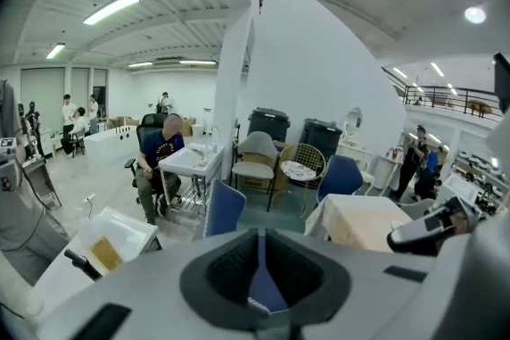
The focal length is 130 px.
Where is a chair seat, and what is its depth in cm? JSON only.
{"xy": [243, 169], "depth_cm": 136.2}
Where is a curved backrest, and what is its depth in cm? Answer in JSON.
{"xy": [342, 178], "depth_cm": 104.8}
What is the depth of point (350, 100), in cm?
227.4
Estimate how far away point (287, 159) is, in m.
1.713
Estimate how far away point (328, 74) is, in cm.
210.7
